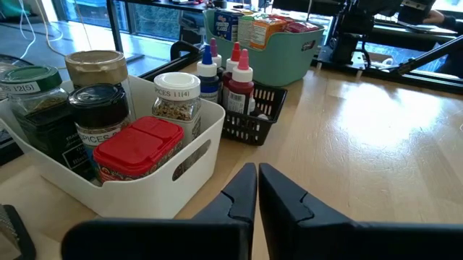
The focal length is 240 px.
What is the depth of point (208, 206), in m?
0.065
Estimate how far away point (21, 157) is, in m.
0.280
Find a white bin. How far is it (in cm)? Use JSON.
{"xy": [152, 197], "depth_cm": 18.5}
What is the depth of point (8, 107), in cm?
22.2
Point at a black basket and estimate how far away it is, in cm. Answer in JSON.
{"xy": [247, 128], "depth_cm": 32.8}
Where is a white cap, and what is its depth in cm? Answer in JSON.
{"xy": [177, 87], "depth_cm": 21.5}
